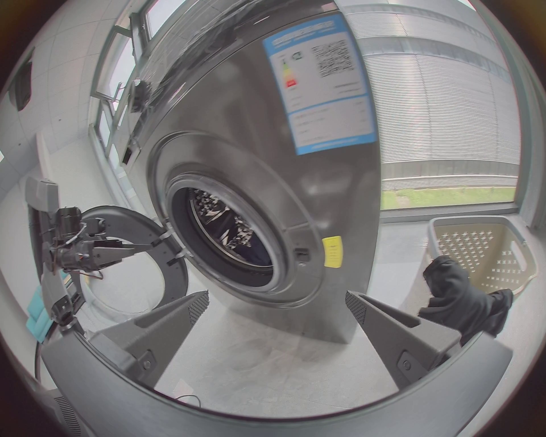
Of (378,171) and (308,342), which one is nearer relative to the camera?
(378,171)

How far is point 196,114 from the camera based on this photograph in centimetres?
14.0

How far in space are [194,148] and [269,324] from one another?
0.62 m

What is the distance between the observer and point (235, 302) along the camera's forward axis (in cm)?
49.1

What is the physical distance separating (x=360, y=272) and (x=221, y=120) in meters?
0.25

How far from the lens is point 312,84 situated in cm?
8.8

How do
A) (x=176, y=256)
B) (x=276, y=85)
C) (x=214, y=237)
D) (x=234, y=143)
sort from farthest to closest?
1. (x=214, y=237)
2. (x=176, y=256)
3. (x=234, y=143)
4. (x=276, y=85)

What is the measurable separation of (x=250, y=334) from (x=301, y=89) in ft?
2.44

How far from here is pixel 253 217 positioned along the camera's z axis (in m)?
0.20

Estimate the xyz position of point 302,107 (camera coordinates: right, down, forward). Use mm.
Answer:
(24, -90, 102)

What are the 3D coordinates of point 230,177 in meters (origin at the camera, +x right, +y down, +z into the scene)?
(-0.056, -0.053, 0.185)

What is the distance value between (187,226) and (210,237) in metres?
0.09

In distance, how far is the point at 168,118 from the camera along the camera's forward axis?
0.16 metres

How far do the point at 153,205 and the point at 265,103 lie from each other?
0.41 m

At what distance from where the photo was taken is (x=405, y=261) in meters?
0.55

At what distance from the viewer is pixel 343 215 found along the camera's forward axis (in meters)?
0.14

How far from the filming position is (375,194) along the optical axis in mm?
117

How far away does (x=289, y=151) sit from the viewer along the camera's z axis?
0.423 feet

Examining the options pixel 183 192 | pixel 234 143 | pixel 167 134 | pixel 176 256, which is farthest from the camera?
pixel 176 256

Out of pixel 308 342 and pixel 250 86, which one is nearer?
pixel 250 86

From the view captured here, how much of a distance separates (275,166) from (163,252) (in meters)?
0.42

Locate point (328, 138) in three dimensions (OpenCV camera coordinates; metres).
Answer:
(0.045, -0.066, 0.109)

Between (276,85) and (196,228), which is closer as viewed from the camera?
(276,85)
